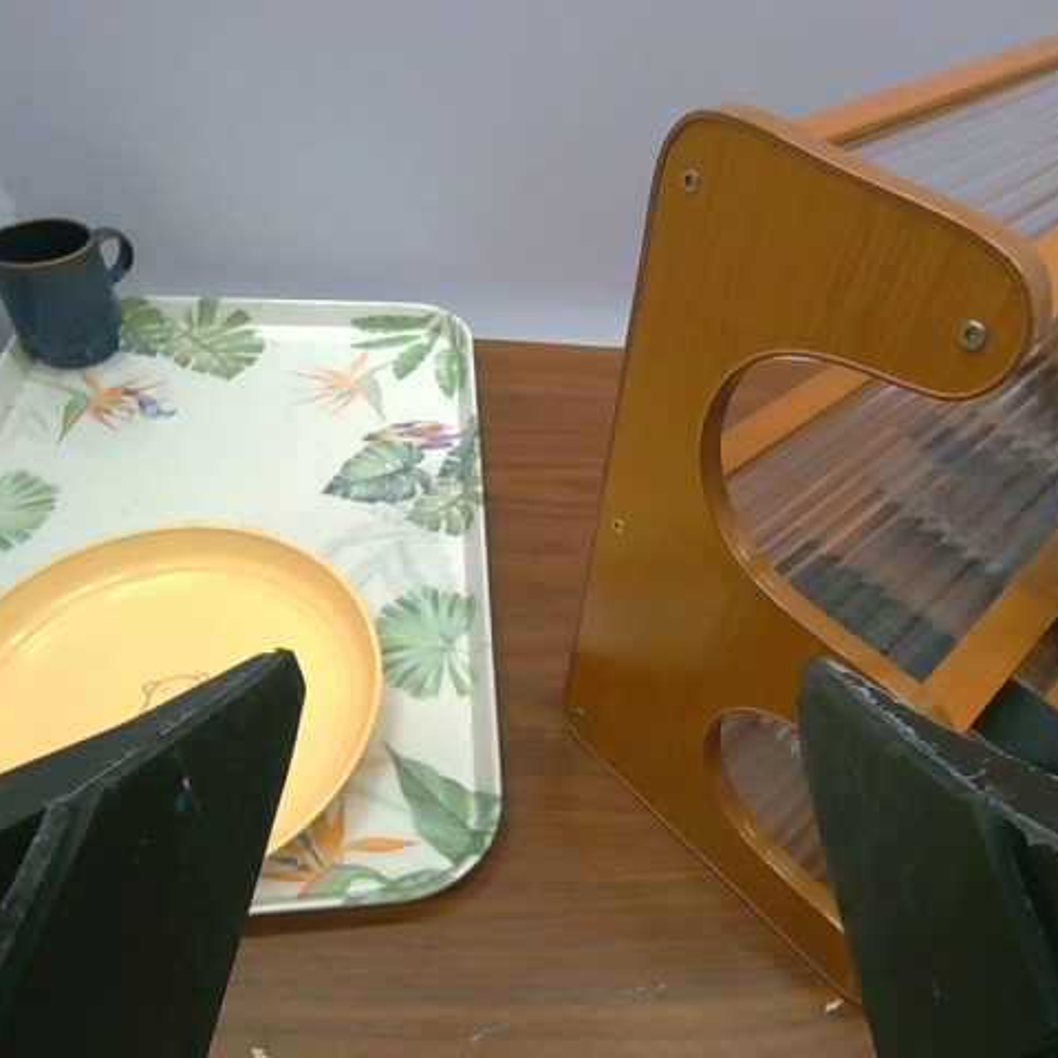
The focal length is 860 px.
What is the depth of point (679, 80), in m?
0.568
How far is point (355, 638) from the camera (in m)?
0.430
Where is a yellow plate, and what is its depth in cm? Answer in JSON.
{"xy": [142, 616], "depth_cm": 43.9}
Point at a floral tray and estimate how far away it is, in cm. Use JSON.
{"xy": [311, 424], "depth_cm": 56.6}
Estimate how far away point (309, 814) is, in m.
0.366
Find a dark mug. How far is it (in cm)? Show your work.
Location: (54, 276)
Edges: (58, 219), (58, 366)
Apparent size = 366 − 219 = 147 px
Actual size ≈ 9.5 cm
Depth = focal length × actual size ÷ apparent size = 860 × 9.5 ÷ 147 = 55.6 cm
